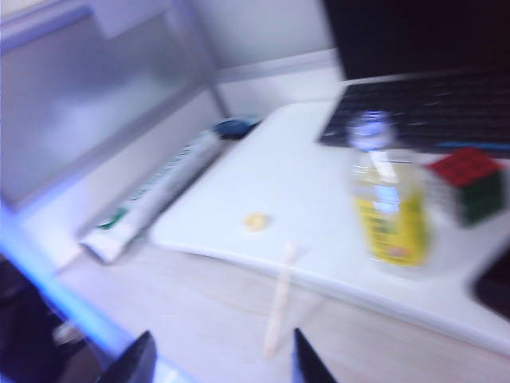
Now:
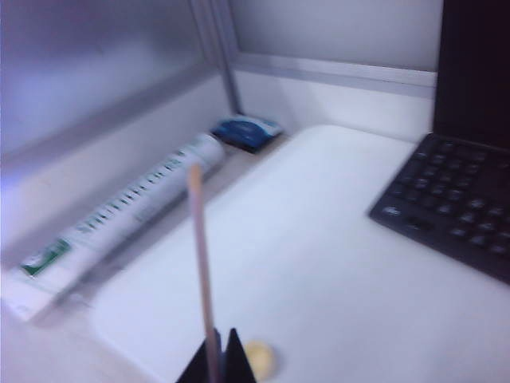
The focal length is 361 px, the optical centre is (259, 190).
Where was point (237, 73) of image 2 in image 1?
[219, 85]
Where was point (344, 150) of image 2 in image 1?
[300, 114]
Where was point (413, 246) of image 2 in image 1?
[342, 148]
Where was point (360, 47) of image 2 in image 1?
[295, 43]
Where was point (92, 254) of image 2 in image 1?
[142, 214]
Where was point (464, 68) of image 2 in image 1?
[342, 34]
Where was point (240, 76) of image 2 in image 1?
[222, 87]
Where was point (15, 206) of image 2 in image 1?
[84, 197]
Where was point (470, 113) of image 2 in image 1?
[356, 60]
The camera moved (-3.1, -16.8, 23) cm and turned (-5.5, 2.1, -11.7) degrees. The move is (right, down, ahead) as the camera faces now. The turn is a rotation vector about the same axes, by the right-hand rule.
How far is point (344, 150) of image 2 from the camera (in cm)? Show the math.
Same point in image 1: (300, 114)
Lens distortion: small
With the camera's turn undone = (300, 114) rotated by (5.5, -2.1, 11.7) degrees = (306, 86)
Disparity in y = 86 − 150 = -64 px
Pixels from centre = 86 − 190 = -104 px
Depth = (focal length × move down − pixels from centre × move ahead) / disparity = (361 × (-16.8) − (-104) × 23) / (-64) = (-6064.8 − (-2392)) / (-64) = -3672.8 / (-64) = 57.4 cm
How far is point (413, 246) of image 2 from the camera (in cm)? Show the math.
Same point in image 1: (342, 148)
Lens distortion: small
With the camera's turn undone = (342, 148) rotated by (5.5, -2.1, 11.7) degrees = (340, 130)
Disparity in y = 130 − 246 = -116 px
Pixels from centre = 130 − 190 = -60 px
Depth = (focal length × move down − pixels from centre × move ahead) / disparity = (361 × (-16.8) − (-60) × 23) / (-116) = (-6064.8 − (-1380)) / (-116) = -4684.8 / (-116) = 40.4 cm
